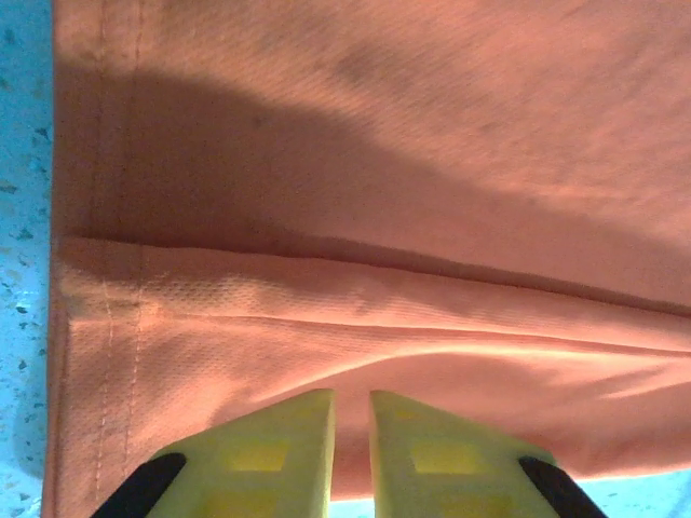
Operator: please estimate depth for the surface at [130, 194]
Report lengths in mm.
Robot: 100mm
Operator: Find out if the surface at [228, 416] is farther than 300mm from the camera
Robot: no
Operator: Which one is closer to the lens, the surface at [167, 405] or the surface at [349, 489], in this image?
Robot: the surface at [167, 405]
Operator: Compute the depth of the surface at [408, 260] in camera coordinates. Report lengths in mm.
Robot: 132mm
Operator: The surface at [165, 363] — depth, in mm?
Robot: 120mm
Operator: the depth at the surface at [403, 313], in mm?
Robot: 125mm
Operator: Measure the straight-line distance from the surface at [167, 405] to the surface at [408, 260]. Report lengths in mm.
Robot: 85mm
